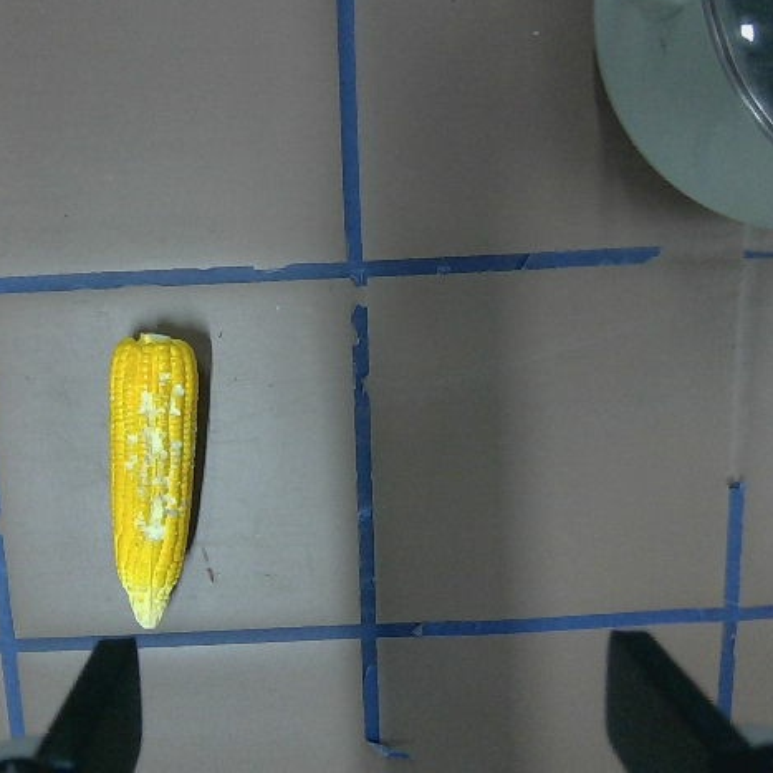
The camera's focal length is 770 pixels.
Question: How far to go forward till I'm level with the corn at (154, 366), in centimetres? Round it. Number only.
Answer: 28

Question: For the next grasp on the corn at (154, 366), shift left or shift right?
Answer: left

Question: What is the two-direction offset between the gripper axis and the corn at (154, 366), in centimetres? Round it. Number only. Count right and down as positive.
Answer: [-10, -3]

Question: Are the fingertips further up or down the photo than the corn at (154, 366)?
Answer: down

